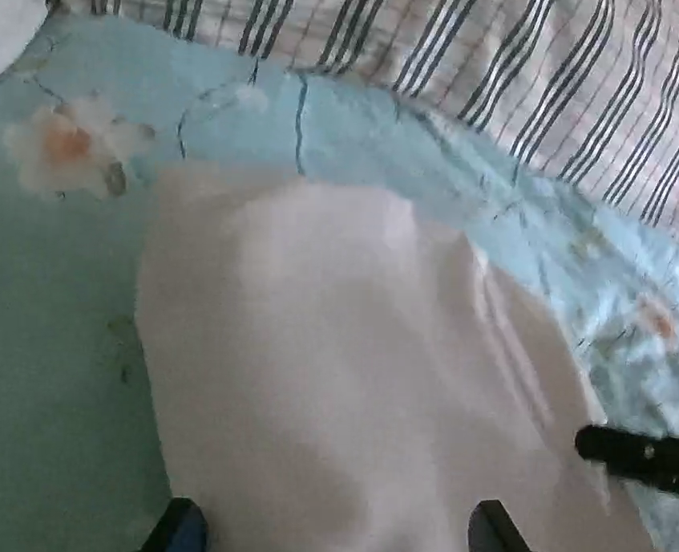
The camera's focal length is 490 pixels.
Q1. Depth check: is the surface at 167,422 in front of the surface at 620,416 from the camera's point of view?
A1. yes

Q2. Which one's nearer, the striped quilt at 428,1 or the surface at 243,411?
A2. surface at 243,411

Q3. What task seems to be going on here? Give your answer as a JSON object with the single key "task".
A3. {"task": "handling or folding a piece of cloth"}

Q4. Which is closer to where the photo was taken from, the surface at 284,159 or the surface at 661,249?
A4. surface at 284,159

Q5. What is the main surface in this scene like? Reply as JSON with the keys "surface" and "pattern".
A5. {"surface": "light blue-green fabric, like a bed sheet", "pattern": "floral"}

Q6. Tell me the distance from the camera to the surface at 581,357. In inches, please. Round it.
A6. 16

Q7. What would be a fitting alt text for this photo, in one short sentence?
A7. A pale cloth lies on a flowered blue-green sheet beside a striped fabric, with dark gripper tips at the bottom edge.

